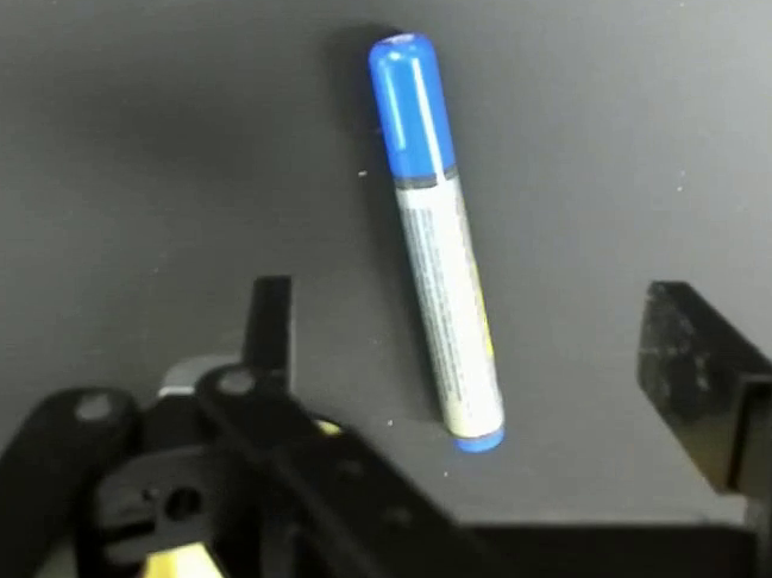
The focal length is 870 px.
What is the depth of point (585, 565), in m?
0.09
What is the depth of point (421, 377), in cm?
27.9
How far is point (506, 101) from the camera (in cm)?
25.0
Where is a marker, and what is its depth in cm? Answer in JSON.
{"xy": [451, 302], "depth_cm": 25.6}
